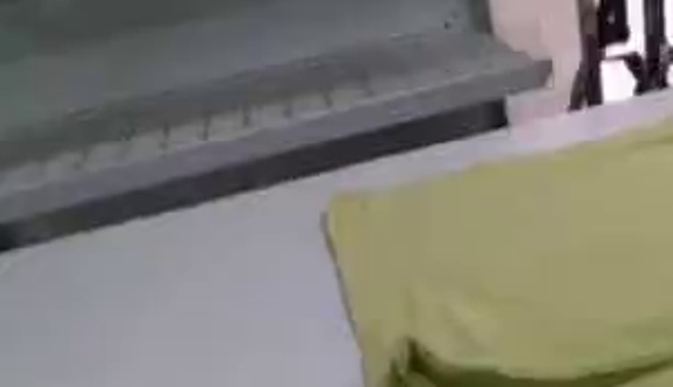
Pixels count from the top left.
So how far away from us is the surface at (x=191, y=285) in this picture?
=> About 42.9 cm.
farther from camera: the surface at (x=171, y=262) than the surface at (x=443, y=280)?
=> Yes.
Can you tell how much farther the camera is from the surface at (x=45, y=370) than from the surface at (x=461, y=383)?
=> About 10.1 cm.
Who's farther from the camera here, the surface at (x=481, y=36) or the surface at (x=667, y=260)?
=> The surface at (x=481, y=36).
